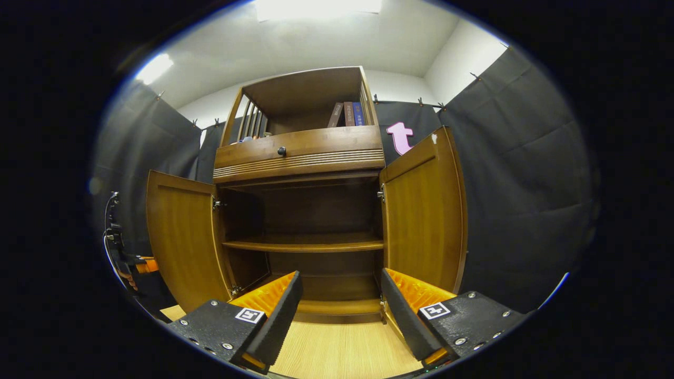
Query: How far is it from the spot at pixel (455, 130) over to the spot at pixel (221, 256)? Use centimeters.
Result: 168.8cm.
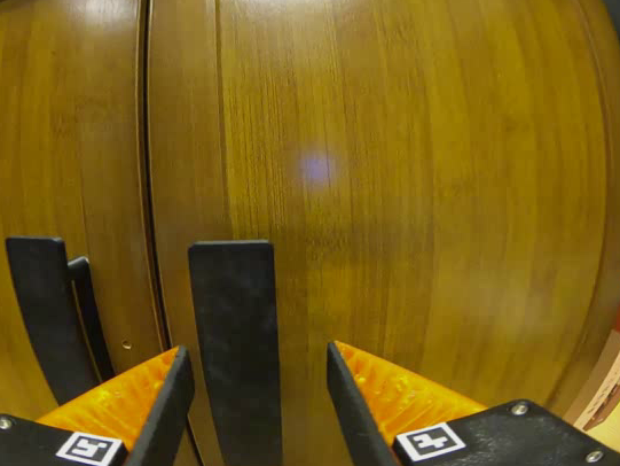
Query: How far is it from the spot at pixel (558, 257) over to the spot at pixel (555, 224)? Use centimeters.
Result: 2.3cm.
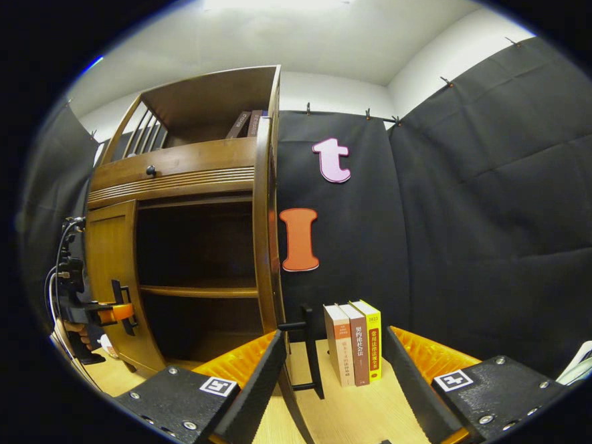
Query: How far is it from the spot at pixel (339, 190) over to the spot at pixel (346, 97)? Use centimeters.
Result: 178.2cm.
